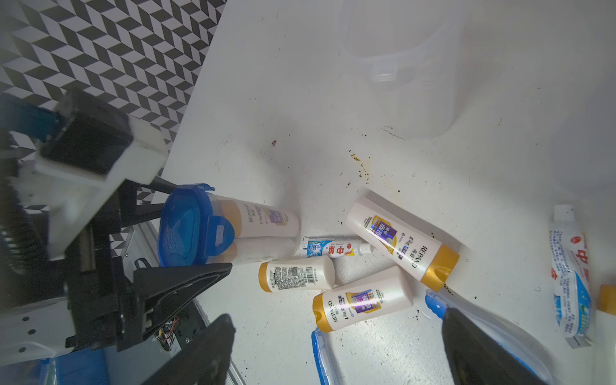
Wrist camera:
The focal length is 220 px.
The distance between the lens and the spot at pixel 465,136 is twenty-two centimetres.
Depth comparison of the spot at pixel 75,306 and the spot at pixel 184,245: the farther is the spot at pixel 184,245.
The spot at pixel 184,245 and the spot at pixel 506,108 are thirty-three centimetres apart.
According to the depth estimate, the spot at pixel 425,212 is twenty-three centimetres from the camera.
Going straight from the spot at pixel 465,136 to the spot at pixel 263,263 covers twenty-nine centimetres.
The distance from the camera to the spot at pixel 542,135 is twenty centimetres.
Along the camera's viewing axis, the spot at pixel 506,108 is twenty-one centimetres out.
